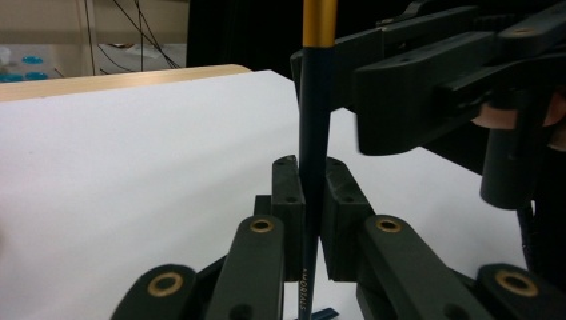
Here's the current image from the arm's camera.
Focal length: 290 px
the brush at <314, 126> distance to camera: 0.087 m.
the spot at <410, 164> distance to camera: 0.414 m.
the spot at <130, 35> distance to camera: 1.551 m.
the spot at <465, 188> distance to camera: 0.390 m.
the spot at <100, 96> distance to camera: 0.365 m.
